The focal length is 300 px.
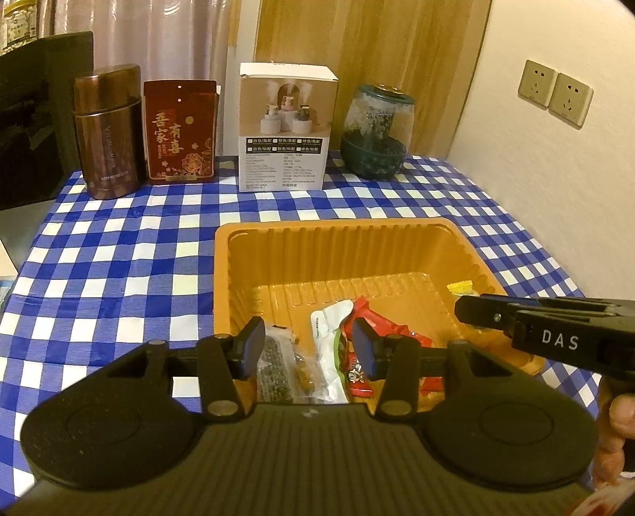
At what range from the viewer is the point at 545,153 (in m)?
0.425

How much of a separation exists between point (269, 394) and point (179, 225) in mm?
258

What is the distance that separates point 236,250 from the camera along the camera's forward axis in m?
0.279

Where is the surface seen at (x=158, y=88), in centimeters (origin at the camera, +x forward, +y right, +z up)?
(32.2, -20.7, 22.1)

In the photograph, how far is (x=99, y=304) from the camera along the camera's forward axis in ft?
0.810

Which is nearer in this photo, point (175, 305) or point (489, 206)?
point (175, 305)

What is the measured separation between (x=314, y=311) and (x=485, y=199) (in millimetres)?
506

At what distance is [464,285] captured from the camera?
200 millimetres

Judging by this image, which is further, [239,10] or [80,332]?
[239,10]

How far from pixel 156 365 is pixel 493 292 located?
0.978 feet

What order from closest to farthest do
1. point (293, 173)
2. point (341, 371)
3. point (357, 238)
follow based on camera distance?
point (341, 371) < point (357, 238) < point (293, 173)

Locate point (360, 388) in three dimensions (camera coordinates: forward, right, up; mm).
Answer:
(221, 42, -112)

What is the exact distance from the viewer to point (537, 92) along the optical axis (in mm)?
398

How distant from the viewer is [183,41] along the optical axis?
93.5cm

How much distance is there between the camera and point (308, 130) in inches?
15.72

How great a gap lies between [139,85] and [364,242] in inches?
15.16

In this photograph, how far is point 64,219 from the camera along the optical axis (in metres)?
0.325
